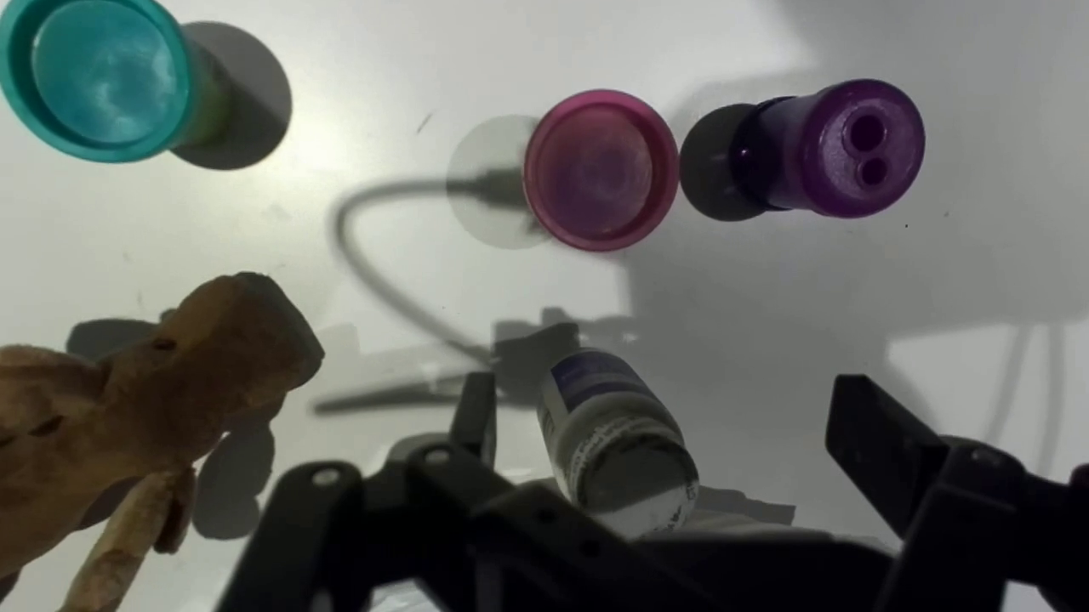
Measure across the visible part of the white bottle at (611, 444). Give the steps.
Actual size ≈ 4.4 cm
Edge pixels: (553, 474), (671, 415)
Size in pixels = √((671 − 553)² + (474 − 415)²) = 132 px
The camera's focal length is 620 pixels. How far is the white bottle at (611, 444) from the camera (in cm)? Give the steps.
Distance = focal length × actual size ÷ size in pixels = 620 × 4.4 ÷ 132 = 20.7 cm
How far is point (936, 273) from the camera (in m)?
0.28
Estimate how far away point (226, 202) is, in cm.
23.9
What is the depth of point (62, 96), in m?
0.18
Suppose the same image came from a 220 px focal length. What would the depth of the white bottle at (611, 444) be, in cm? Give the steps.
Distance = focal length × actual size ÷ size in pixels = 220 × 4.4 ÷ 132 = 7.3 cm
